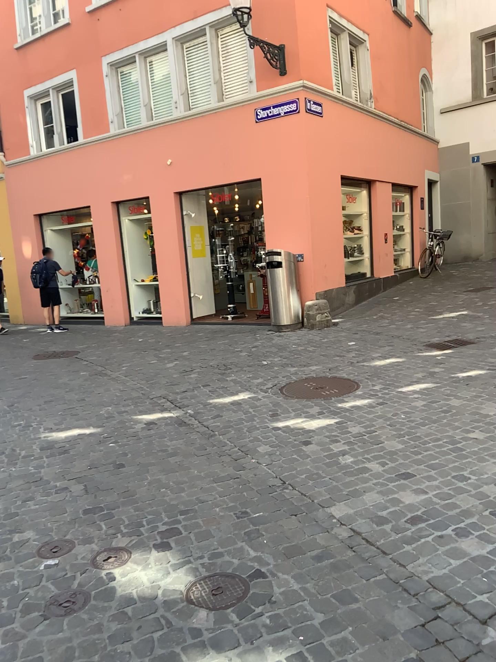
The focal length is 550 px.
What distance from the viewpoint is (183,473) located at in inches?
136

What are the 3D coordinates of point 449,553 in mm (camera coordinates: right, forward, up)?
(845, 2328, -945)

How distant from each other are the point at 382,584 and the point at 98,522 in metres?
1.46

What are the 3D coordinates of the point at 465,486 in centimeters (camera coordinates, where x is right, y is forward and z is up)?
(113, 288, -82)

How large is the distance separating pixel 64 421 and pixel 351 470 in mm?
2667

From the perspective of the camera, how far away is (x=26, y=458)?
3912 mm

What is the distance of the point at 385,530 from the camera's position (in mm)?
2572

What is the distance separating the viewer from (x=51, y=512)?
3.00 m

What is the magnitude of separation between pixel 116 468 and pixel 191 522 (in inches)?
39.1

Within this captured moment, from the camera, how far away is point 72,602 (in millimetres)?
2178

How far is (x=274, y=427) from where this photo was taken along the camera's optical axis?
4.23 meters

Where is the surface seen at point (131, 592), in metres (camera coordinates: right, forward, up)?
(-0.47, 2.22, -1.06)

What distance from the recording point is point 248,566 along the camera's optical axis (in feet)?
7.75

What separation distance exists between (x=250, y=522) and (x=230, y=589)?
570mm

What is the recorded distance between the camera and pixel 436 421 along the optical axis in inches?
154

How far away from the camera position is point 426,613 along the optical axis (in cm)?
199
